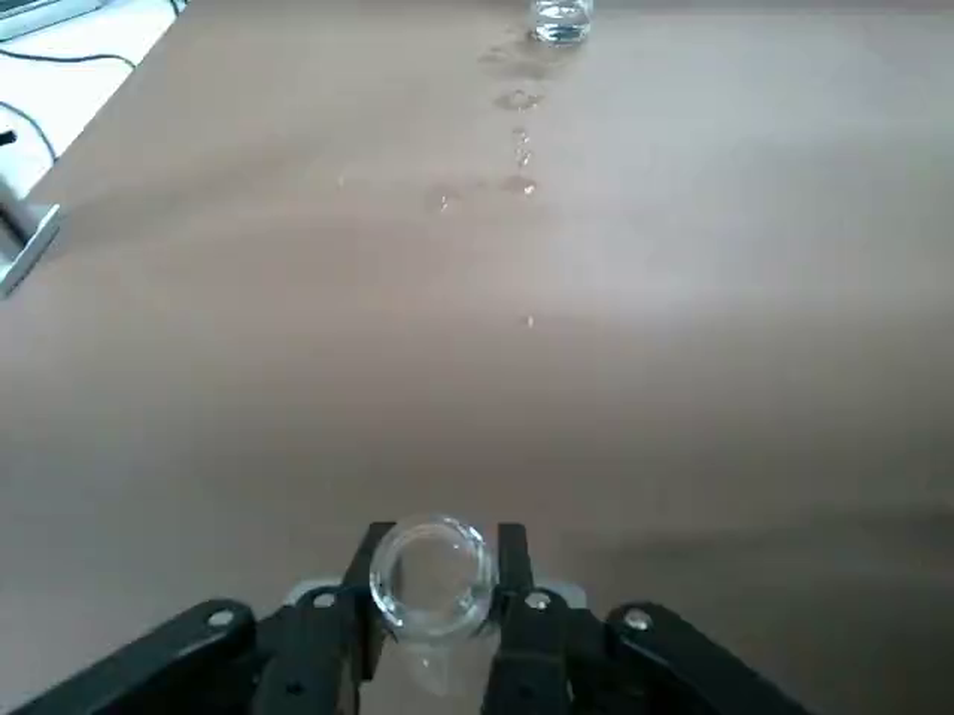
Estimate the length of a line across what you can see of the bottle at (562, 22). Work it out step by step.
Actual size ≈ 5.6 cm
Endpoints: (531, 22), (591, 22)
Size in pixels = 591 − 531 = 60 px
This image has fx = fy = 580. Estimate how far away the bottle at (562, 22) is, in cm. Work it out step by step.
Distance from the camera = focal length × actual size ÷ size in pixels = 580 × 5.6 ÷ 60 = 54.1 cm
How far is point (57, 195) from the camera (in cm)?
40.9
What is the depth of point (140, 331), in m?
0.321
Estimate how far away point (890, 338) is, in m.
0.301
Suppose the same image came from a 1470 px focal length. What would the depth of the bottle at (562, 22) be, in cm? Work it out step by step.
Distance from the camera = focal length × actual size ÷ size in pixels = 1470 × 5.6 ÷ 60 = 137.2 cm
